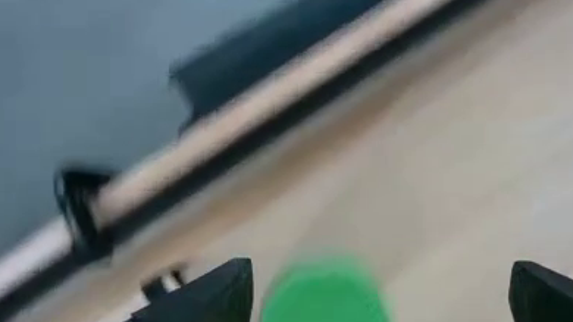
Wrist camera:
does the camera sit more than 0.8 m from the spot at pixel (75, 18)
yes
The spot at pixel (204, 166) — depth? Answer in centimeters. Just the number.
39.6
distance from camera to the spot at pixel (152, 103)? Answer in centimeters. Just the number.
125.6
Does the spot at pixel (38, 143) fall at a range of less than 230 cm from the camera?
yes
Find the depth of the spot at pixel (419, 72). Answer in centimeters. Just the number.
38.0
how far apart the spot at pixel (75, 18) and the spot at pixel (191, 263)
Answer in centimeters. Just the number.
110.3
